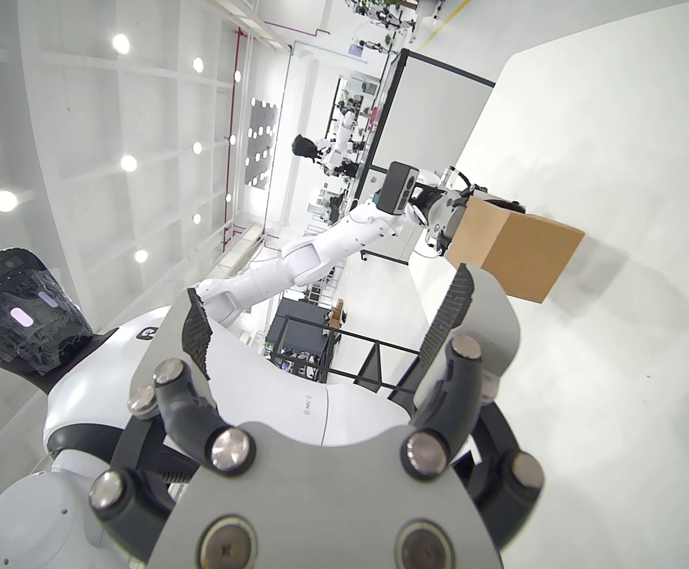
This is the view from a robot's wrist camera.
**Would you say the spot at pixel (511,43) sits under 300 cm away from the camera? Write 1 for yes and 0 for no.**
1

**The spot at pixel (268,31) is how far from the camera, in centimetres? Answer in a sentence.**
Measured from the camera, the spot at pixel (268,31) is 520.1 cm away.

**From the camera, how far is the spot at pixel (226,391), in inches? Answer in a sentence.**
In camera coordinates, the spot at pixel (226,391) has a depth of 17.4 in.

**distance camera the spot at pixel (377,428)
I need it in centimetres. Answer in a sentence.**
The estimated depth of the spot at pixel (377,428) from the camera is 47.2 cm.

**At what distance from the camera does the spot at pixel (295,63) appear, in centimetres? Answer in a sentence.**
The z-distance from the camera to the spot at pixel (295,63) is 549.6 cm.

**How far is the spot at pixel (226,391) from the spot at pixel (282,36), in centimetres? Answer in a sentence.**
The direct distance between the spot at pixel (226,391) and the spot at pixel (282,36) works out to 747.8 cm.

